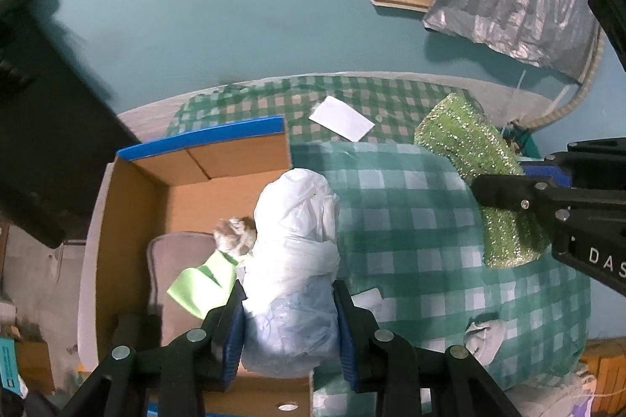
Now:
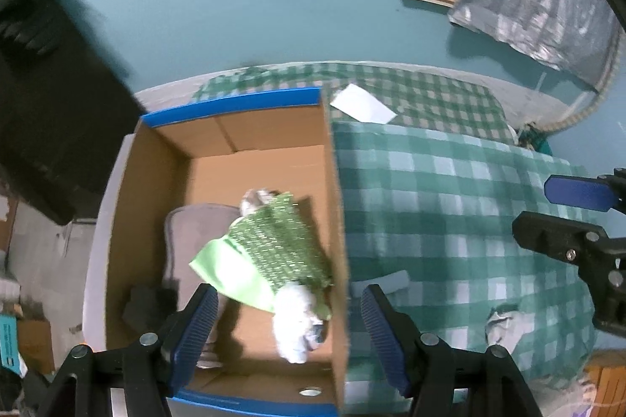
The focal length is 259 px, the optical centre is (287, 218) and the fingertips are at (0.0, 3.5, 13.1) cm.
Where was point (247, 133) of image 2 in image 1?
[218, 162]
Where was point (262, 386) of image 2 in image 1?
[240, 402]
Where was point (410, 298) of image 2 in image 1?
[383, 314]
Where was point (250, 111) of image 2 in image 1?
[218, 143]
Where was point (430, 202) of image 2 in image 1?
[402, 218]
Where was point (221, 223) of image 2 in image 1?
[196, 250]
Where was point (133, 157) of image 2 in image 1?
[113, 189]
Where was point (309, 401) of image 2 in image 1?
[286, 415]
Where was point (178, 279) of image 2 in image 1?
[162, 305]
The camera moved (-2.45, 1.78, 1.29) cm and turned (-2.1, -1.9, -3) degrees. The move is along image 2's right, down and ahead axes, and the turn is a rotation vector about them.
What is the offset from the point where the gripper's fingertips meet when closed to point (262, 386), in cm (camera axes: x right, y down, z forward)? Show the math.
Same point in image 1: (240, 402)
Lens distortion: too large to triangulate
Depth ≈ 21.9 cm
Right of the camera ≈ -2.6 cm
Down from the camera ≈ 16.8 cm
From the fingertips = (right, down, depth) − fingertips = (-2.6, 16.8, 21.9) − (0.0, 3.5, 13.1) = (-2.6, 13.3, 8.8) cm
Between the fingers? no
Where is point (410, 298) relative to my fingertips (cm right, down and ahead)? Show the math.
Same point in image 1: (383, 314)
Lens distortion: too large to triangulate
Depth ≈ 27.0 cm
Right of the camera ≈ 14.4 cm
Down from the camera ≈ 9.4 cm
From the fingertips = (right, down, depth) − fingertips = (14.4, 9.4, 27.0) − (0.0, 3.5, 13.1) = (14.4, 5.9, 13.9) cm
Between the fingers? no
